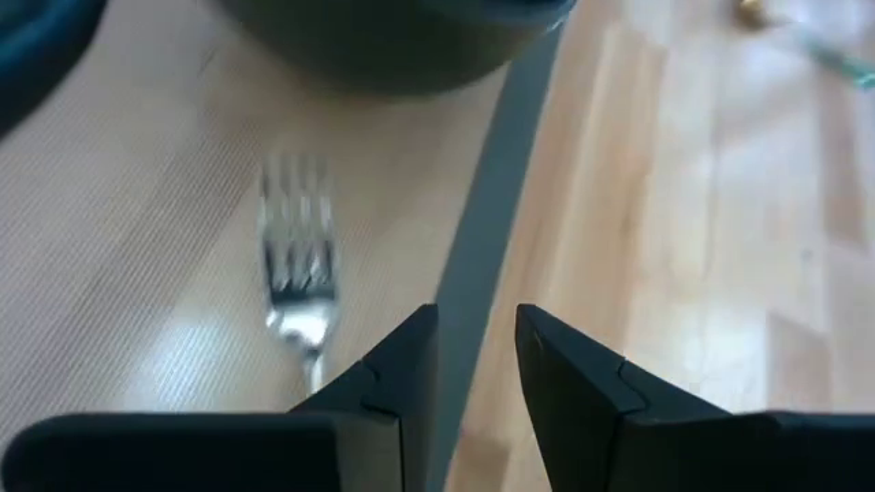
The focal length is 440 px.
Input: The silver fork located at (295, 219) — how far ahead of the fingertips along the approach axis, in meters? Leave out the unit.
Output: 0.067
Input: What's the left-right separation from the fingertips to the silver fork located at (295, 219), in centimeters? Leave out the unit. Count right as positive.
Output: -6.6
